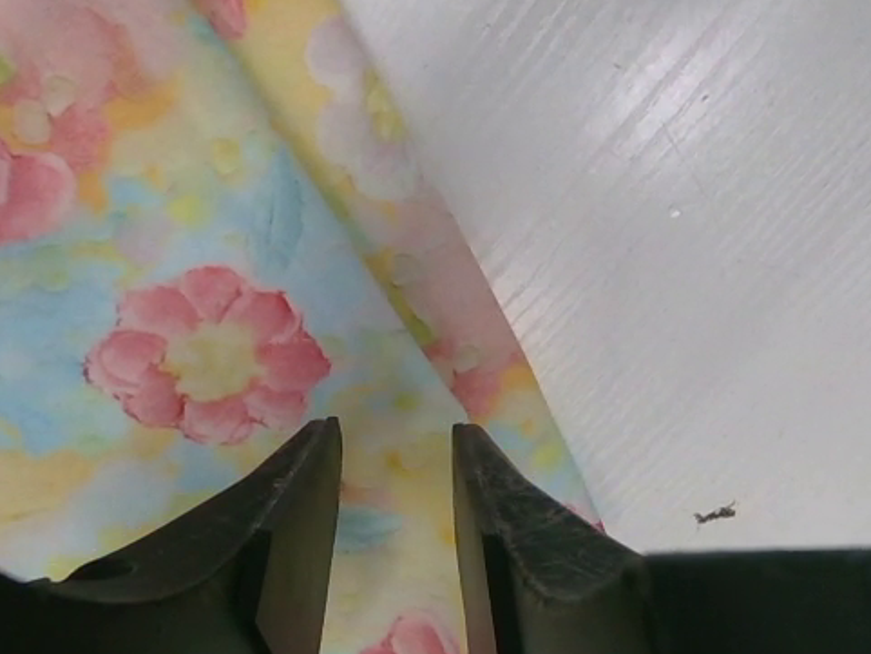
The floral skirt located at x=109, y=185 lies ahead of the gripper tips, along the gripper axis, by 5 cm.
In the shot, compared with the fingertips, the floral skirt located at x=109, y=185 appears higher.
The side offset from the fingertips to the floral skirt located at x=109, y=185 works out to 6 cm to the left.
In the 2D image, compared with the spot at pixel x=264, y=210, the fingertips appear lower.
